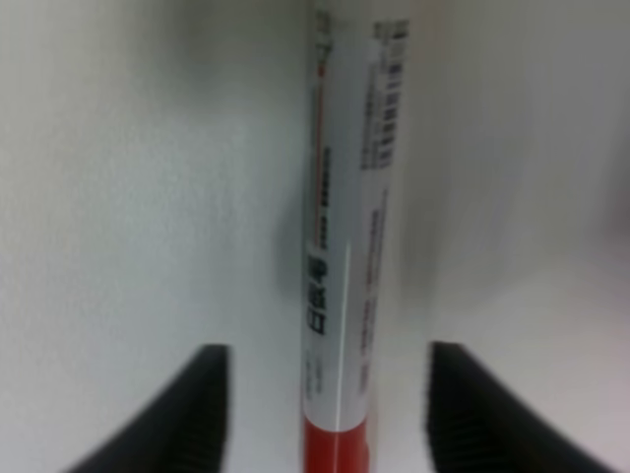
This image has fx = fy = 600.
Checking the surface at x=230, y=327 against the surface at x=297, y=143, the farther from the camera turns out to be the surface at x=230, y=327.
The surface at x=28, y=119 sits 0.127 m from the camera.
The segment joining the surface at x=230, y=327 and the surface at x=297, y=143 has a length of 0.052 m.
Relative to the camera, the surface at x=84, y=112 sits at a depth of 0.125 m.
